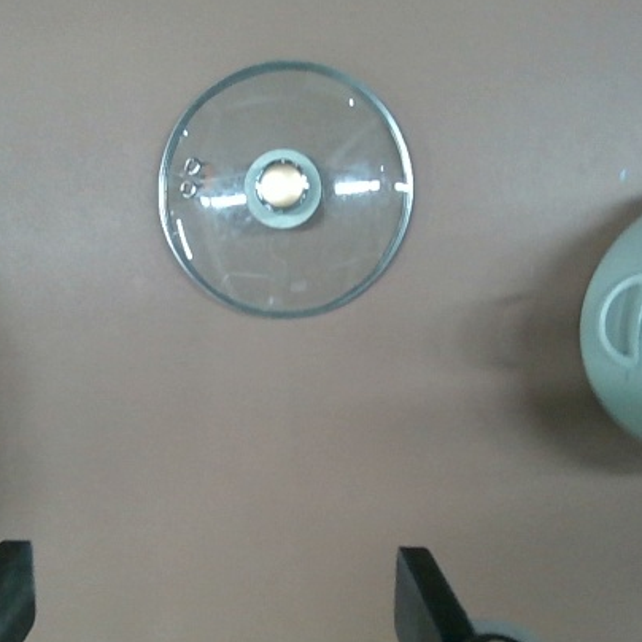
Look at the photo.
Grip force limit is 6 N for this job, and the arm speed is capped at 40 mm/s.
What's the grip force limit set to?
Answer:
6 N
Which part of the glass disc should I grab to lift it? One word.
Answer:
Knob
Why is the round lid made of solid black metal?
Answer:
It isn't, it's clear glass.
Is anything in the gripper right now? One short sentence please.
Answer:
No, the gripper isn't holding or touching anything.
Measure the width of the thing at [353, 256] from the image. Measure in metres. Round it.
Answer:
0.24 meters.
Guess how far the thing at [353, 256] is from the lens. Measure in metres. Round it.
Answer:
0.60 meters.
